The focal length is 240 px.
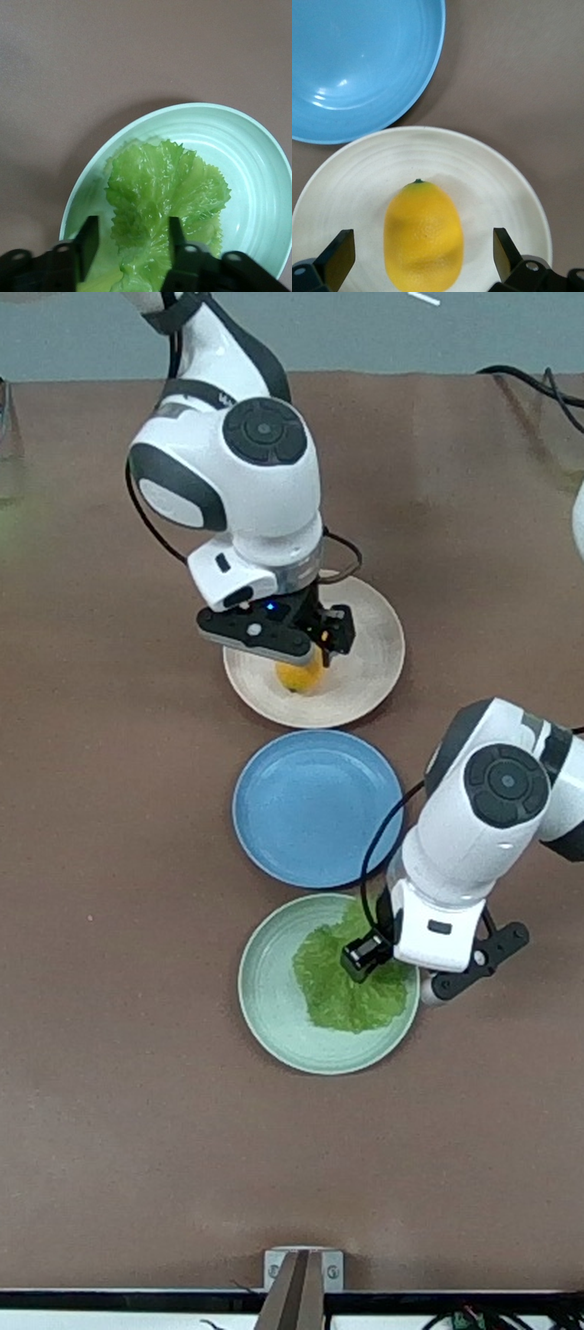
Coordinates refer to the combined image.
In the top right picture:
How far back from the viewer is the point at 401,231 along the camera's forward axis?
16.8 cm

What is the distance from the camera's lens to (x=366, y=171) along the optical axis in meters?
0.203

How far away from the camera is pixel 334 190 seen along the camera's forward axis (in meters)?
0.202

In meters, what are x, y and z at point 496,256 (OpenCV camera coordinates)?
(0.035, 0.066, 0.139)

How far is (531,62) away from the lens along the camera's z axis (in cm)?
20.9

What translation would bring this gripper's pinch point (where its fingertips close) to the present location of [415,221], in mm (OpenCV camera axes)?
(-6, -6, 4)

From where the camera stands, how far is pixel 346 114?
20.7 cm

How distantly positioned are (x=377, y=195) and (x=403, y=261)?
0.219ft

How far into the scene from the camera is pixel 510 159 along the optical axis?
0.702 feet

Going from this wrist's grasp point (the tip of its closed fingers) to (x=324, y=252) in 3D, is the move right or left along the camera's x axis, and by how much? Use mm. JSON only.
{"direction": "left", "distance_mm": 48}

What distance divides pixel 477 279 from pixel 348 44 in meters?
0.236

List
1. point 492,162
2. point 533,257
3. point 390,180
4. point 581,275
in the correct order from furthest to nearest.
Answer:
point 390,180 → point 492,162 → point 533,257 → point 581,275

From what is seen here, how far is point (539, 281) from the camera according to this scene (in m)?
0.094

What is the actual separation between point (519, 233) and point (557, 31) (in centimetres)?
17.8

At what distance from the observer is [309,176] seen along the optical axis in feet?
0.746

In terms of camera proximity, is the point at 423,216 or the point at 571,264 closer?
the point at 423,216

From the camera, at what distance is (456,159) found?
192 mm

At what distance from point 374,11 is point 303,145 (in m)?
0.139

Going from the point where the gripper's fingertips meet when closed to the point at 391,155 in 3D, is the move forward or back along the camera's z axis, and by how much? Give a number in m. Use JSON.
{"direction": "forward", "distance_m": 0.035}

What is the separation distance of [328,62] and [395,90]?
0.221 feet

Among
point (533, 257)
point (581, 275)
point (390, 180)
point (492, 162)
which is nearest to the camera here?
point (581, 275)

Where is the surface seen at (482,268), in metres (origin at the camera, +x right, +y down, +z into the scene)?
(0.039, 0.106, 0.202)

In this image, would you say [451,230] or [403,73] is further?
[403,73]

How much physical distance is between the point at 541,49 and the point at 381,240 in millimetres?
227

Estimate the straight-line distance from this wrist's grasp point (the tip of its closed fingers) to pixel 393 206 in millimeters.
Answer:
33

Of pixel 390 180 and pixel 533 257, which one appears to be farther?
pixel 390 180

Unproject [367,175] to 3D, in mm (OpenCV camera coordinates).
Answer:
(-61, 26, 205)
